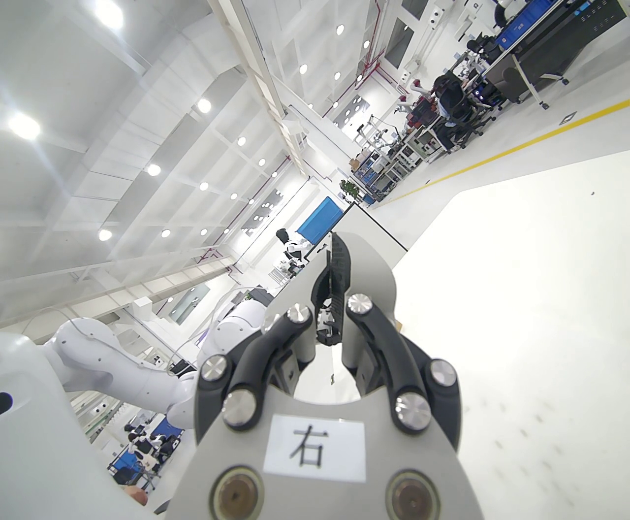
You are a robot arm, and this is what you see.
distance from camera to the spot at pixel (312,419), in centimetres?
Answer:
roughly 6.7 centimetres
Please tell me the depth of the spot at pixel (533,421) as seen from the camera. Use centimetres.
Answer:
roughly 17.6 centimetres
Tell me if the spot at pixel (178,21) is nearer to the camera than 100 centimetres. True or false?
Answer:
false
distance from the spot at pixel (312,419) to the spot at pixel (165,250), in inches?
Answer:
roughly 274.7 inches
